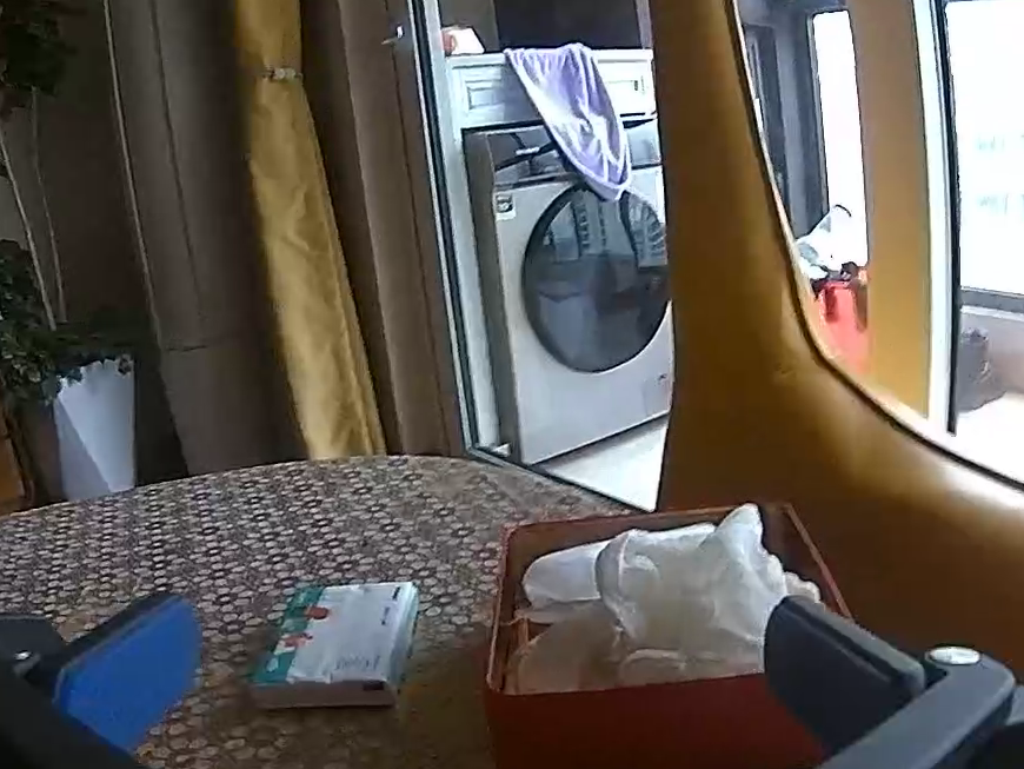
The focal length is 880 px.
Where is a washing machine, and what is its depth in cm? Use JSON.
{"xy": [572, 267], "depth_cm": 203.6}
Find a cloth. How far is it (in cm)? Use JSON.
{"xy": [565, 86], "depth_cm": 196.1}
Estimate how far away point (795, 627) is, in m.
0.114
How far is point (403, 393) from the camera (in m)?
1.875
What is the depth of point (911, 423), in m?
0.770
